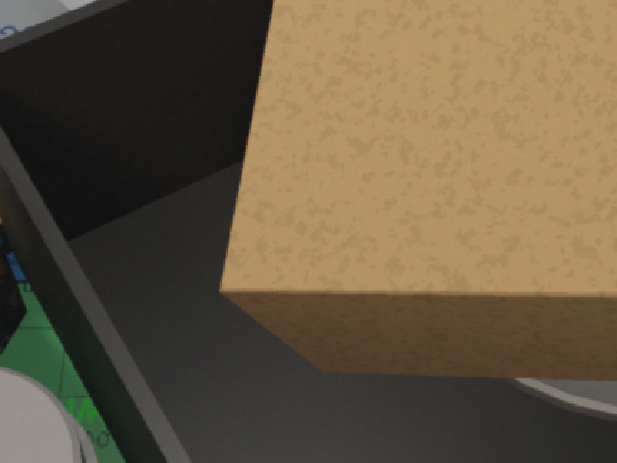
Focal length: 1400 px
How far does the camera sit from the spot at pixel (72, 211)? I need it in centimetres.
54.5

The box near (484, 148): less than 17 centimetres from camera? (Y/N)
N

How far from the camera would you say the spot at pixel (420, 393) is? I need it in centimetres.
52.0

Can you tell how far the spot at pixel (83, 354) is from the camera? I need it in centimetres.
47.1

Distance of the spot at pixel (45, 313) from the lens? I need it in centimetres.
54.4

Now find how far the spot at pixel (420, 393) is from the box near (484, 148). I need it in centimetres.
14.7

